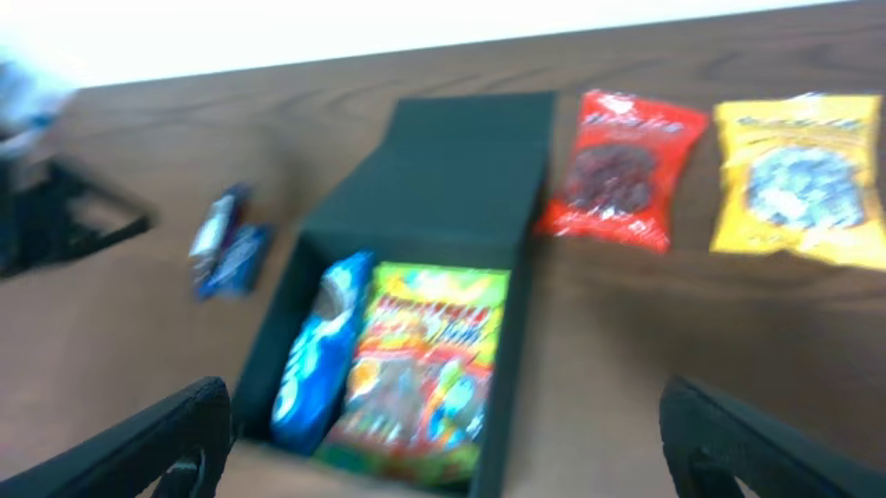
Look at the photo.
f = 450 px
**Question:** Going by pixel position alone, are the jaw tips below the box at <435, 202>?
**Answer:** Yep

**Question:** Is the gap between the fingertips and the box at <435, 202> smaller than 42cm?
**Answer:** Yep

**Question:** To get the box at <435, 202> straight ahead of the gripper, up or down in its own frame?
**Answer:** Down

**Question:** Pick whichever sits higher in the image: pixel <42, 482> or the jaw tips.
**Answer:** The jaw tips

